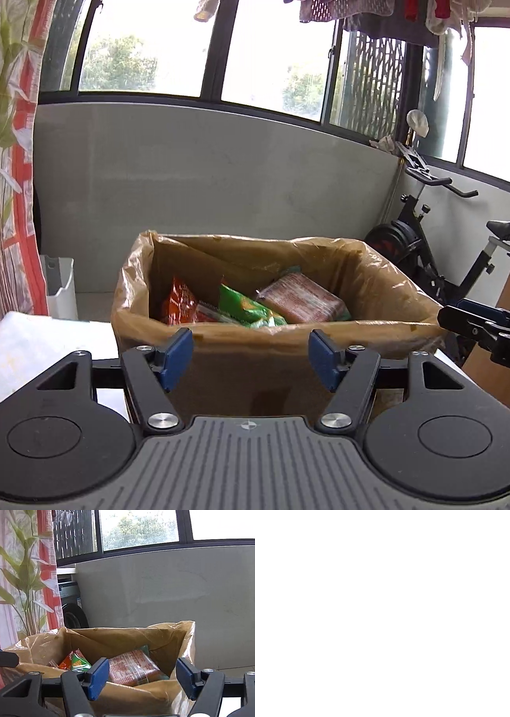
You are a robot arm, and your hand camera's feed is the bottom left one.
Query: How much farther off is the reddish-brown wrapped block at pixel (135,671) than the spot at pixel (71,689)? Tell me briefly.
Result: I'd say 22.2 centimeters.
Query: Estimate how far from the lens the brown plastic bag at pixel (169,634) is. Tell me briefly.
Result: The camera is 34.1 centimeters from the brown plastic bag at pixel (169,634).
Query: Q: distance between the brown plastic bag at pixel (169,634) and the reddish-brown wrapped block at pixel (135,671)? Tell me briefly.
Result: About 9.2 centimeters apart.
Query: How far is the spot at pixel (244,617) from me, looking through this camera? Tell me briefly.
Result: Around 132.2 centimeters.
